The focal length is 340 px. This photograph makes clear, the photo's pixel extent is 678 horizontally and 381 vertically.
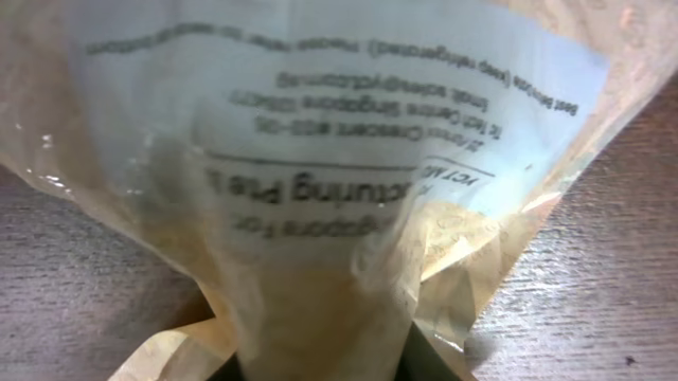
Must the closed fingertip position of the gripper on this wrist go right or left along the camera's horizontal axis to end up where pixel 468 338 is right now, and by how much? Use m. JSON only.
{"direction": "right", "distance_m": 0.043}

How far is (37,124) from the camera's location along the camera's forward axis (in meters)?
0.08

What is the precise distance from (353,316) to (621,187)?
3.33 inches

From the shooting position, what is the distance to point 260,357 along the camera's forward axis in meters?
0.06

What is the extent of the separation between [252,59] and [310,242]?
0.03 metres

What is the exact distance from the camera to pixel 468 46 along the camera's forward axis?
0.07 meters

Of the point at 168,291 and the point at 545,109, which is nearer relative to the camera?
the point at 545,109

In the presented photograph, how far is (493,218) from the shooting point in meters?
0.09

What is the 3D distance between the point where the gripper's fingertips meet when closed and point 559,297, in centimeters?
7.0

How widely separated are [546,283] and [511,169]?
47 mm

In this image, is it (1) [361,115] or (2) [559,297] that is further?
(2) [559,297]

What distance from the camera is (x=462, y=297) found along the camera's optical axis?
10.2 centimetres

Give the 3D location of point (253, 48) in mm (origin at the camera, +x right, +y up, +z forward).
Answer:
(-15, 26, 62)

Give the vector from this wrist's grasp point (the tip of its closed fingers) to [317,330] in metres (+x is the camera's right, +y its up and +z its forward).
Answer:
(-0.003, 0.009, -0.033)

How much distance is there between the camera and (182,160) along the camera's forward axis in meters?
0.07

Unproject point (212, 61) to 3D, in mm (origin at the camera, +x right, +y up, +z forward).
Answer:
(-23, 24, 63)

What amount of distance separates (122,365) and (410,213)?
0.357ft

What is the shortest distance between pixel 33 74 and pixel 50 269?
0.06 metres

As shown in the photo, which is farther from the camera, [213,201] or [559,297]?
[559,297]

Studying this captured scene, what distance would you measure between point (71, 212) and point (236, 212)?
0.220 ft

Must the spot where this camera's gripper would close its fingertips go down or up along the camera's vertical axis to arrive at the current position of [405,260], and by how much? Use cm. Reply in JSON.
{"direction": "up", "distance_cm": 2.1}

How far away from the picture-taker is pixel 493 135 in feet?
0.24

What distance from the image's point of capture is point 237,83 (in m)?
0.06

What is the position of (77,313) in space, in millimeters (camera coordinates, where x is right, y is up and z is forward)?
(-81, -39, 107)

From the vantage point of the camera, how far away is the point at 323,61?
0.198 ft
